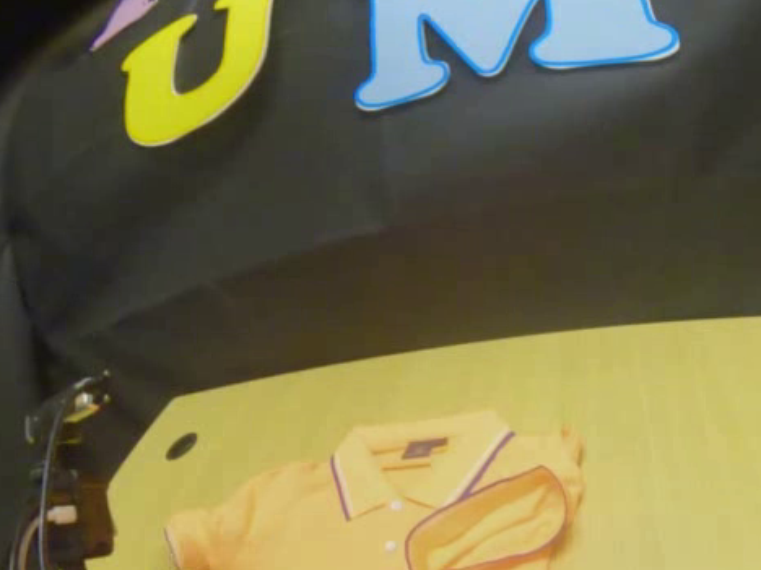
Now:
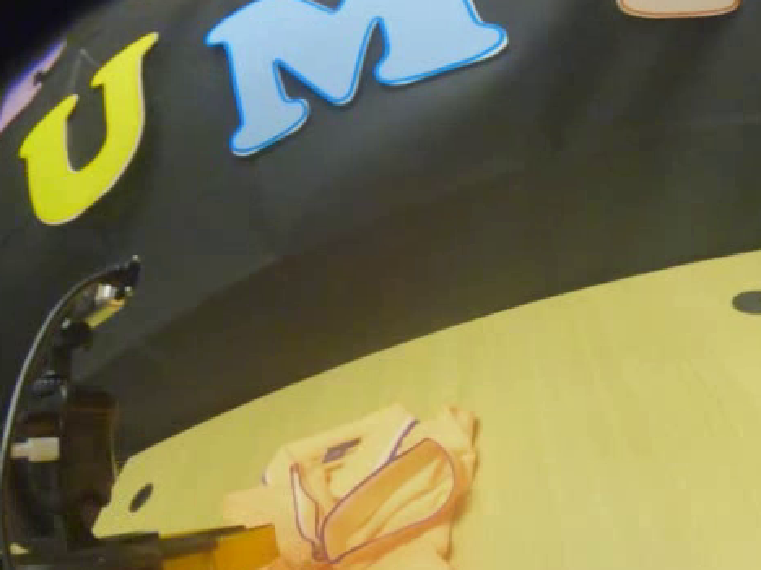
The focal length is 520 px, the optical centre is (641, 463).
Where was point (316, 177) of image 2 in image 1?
[442, 150]
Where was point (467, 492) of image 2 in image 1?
[570, 527]
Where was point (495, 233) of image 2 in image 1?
[620, 246]
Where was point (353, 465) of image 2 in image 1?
[439, 468]
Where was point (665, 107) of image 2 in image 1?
out of view
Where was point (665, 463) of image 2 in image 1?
out of view
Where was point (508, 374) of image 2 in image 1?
[614, 399]
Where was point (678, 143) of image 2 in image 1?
out of view
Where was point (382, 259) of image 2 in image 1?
[497, 250]
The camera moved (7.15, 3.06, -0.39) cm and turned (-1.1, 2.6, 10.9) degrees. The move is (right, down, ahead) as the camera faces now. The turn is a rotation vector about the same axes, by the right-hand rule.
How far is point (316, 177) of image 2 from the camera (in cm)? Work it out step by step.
In image 1: (442, 150)
Lens distortion: too large to triangulate
Depth ≈ 42.6 cm
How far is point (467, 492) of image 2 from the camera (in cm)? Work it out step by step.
In image 1: (570, 527)
Lens distortion: too large to triangulate
Depth ≈ 38.1 cm
